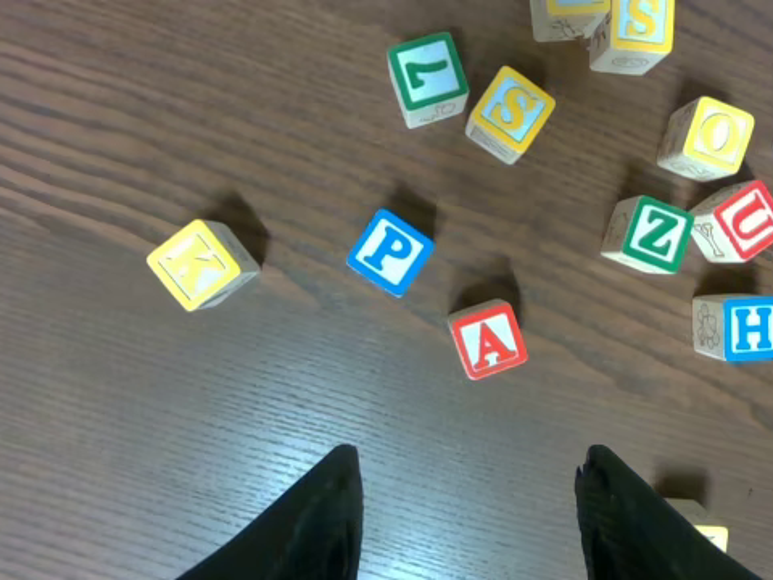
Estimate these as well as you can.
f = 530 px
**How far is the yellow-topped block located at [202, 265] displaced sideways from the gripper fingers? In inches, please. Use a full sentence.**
Laterally, the yellow-topped block located at [202, 265] lies away from the gripper tips by 4.5 inches to the left.

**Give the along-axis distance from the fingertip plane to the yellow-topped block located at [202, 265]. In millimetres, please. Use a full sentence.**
Moving straight along its axis, the tool tip reaches the level of the yellow-topped block located at [202, 265] after 139 millimetres.

